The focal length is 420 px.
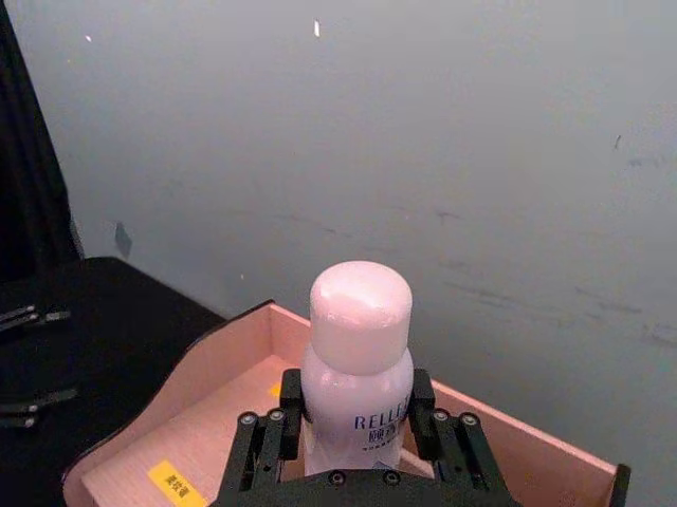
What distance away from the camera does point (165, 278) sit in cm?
70.3

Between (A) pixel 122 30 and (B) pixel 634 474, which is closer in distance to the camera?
(B) pixel 634 474

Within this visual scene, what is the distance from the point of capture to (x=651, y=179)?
24.3 centimetres

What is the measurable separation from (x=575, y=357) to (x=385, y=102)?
24.4 centimetres

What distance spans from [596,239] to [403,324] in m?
0.21

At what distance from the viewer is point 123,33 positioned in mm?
535

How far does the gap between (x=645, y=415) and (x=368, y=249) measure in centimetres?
24.6

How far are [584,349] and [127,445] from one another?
0.34 m

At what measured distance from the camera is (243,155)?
1.539 feet

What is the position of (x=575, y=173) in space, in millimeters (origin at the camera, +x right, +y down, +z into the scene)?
(155, -52, 267)

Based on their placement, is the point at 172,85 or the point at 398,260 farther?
the point at 172,85

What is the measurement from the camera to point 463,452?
0.427 ft

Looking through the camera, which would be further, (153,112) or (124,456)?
(153,112)

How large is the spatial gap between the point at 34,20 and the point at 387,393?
2.845 feet

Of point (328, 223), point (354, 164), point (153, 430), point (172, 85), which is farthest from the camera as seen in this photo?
point (172, 85)

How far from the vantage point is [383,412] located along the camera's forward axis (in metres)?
0.14

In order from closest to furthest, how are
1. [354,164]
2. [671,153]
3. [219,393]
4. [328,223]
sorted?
1. [671,153]
2. [219,393]
3. [354,164]
4. [328,223]

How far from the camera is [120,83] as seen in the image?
0.58 metres

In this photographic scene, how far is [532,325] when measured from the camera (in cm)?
32.1

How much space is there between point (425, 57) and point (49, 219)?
0.85 meters

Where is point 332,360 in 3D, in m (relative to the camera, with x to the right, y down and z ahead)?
(-0.001, 0.035, 0.135)

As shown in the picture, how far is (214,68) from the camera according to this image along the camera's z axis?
1.475 ft

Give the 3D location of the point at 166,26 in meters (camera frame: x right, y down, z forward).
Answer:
(-0.195, -0.262, 0.476)
